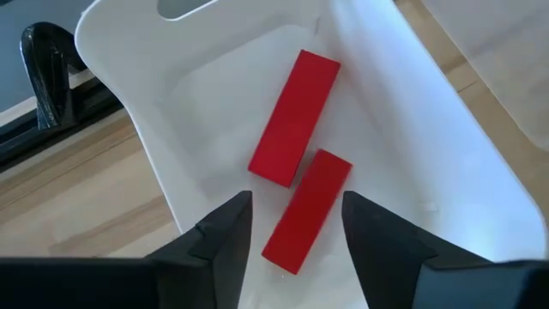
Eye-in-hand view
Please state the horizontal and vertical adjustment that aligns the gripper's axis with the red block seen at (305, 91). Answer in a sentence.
Correction is 0.9 cm to the right and 3.3 cm up.
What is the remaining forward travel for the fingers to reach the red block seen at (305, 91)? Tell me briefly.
9.5 cm or so.
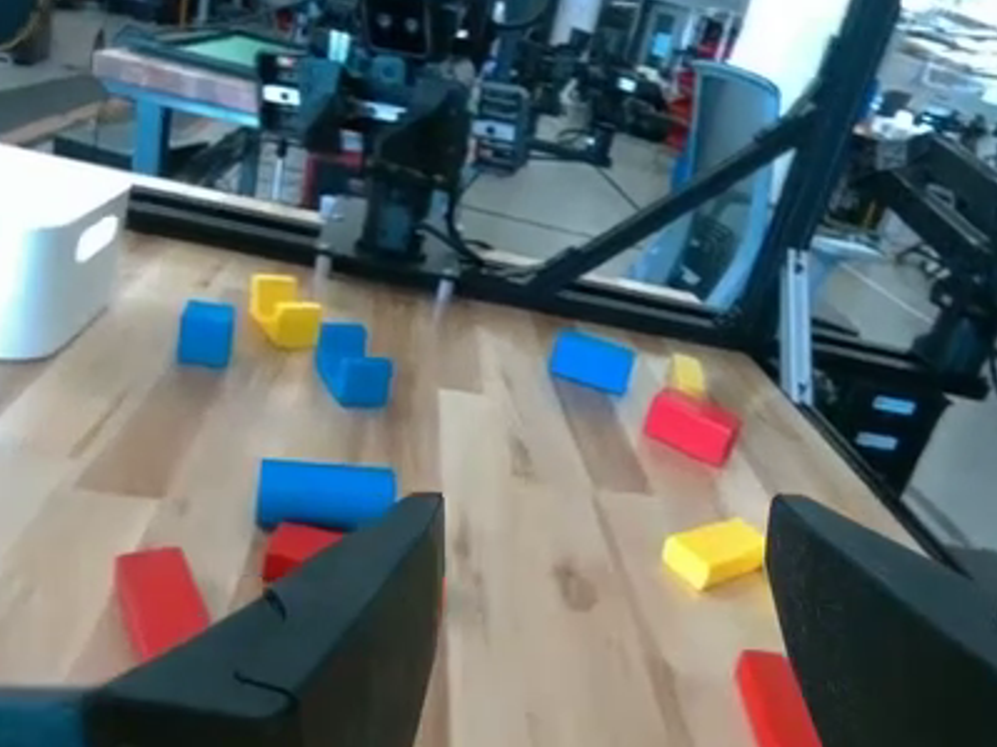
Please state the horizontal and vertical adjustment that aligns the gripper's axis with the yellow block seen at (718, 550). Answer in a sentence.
Correction is 8.0 cm to the right and 17.2 cm down.
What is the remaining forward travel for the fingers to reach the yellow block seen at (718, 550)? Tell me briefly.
28.4 cm or so.
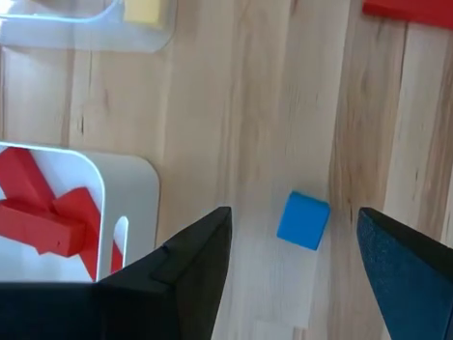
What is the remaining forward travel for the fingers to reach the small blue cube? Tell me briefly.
9.5 cm or so.
